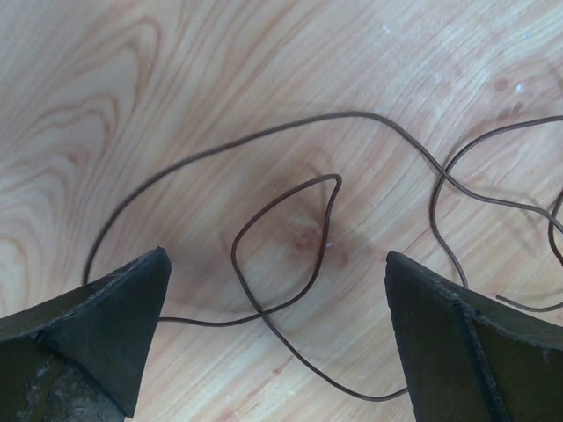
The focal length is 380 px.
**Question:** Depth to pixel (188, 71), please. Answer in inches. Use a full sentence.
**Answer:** Pixel (188, 71) lies at roughly 5.1 in from the camera.

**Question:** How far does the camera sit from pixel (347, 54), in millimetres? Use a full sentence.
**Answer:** The range from the camera to pixel (347, 54) is 132 mm.

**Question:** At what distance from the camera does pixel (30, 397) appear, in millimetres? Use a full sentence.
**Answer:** From the viewpoint of this photo, pixel (30, 397) is 65 mm away.

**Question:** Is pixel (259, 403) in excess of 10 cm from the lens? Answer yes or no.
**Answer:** Yes.

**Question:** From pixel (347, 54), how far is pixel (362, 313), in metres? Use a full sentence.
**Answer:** The distance of pixel (347, 54) from pixel (362, 313) is about 0.110 m.

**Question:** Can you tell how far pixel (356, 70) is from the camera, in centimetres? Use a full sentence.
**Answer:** Seen from the camera, pixel (356, 70) lies at a depth of 13.4 cm.

